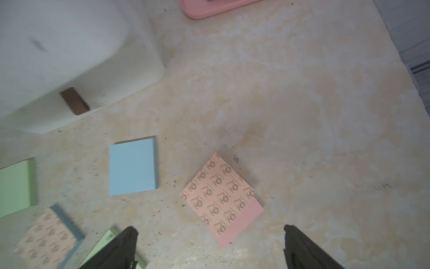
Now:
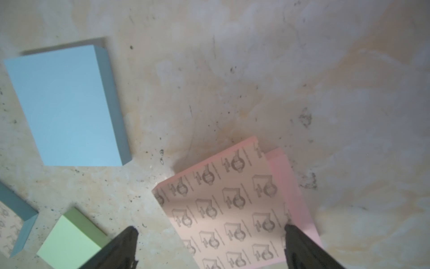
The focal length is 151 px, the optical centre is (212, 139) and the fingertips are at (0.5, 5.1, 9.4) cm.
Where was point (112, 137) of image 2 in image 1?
[153, 173]
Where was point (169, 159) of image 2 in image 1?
[178, 185]
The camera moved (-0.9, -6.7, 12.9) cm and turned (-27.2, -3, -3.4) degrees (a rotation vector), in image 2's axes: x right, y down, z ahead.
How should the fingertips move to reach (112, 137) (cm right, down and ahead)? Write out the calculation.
Match in image 1: (153, 173)
Lens distortion: small
With the camera's turn undone = (153, 173) rotated by (27.2, 3, 3.4) degrees = (162, 97)
Disparity in x = 162 - 112 = 50 px
Pixels from centre = 162 - 212 = -50 px
Depth = (focal length · move right - pixels from centre · move ahead) / disparity = (151 · (-0.9) - (-50) · 12.9) / 50 = (-135.9 - (-645)) / 50 = 509.1 / 50 = 10.2 cm
Right of the camera = (x - centre x) · depth / focal length = (112 - 212) · 10.2 / 151 = -6.8 cm
Down from the camera = (y - centre y) · depth / focal length = (137 - 139) · 10.2 / 151 = -0.1 cm
From the fingertips = (right, down, depth) - fingertips = (-6.8, -0.1, 10.2) - (0.5, 5.1, 9.4) = (-7.3, -5.2, 0.8) cm
If I closed now, would that point be between the fingertips? no
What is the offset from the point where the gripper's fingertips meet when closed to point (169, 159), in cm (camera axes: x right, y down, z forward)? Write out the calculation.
Match in image 1: (178, 185)
Lens distortion: small, but non-square pixels can throw off triangulation
Depth by eye ≈ 11.6 cm
Right of the camera = (x - centre x) · depth / focal length = (169 - 212) · 11.6 / 151 = -3.3 cm
Down from the camera = (y - centre y) · depth / focal length = (159 - 139) · 11.6 / 151 = 1.5 cm
From the fingertips = (right, down, depth) - fingertips = (-3.3, 1.5, 11.6) - (0.5, 5.1, 9.4) = (-3.8, -3.6, 2.2) cm
If I closed now, would that point be between the fingertips? no
